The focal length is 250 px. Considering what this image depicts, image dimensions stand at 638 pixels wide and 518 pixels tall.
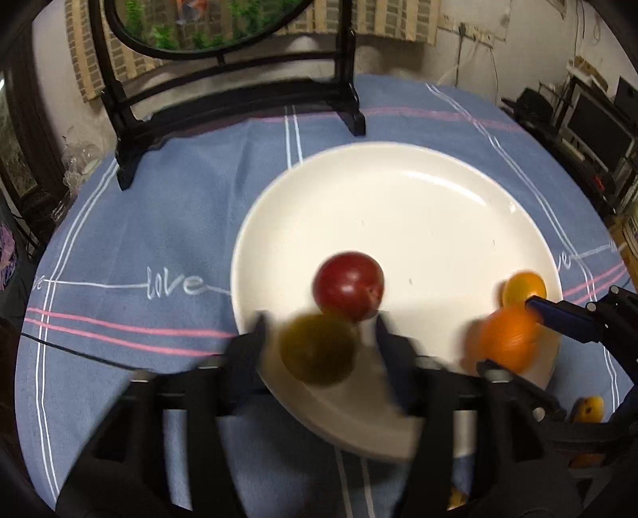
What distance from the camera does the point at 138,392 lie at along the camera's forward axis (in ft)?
0.176

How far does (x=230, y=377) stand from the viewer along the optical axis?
0.072m

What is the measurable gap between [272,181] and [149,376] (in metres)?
0.205

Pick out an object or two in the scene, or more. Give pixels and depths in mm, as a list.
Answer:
- dark framed stand [239, 92]: 276 mm
- blue striped cloth [132, 223]: 207 mm
- blurred dark green fruit [317, 349]: 106 mm

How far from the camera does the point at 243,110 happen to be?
29.5cm

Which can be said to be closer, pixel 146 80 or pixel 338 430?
pixel 338 430

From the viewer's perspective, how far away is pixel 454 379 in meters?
0.066

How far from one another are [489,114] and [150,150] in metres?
0.632

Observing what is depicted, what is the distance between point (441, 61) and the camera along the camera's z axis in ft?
2.324

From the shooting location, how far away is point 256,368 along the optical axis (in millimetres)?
83

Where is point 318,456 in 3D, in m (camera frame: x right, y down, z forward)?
(0.000, 0.114, 0.102)

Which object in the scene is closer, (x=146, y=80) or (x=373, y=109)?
(x=373, y=109)

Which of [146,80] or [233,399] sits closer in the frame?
[233,399]

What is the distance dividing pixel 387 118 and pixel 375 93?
109mm

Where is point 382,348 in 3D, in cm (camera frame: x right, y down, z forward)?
(2.7, 4.1, 9.6)

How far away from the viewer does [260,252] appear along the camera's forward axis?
0.518 feet

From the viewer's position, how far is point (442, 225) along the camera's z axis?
0.195 metres

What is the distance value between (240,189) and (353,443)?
0.726 ft
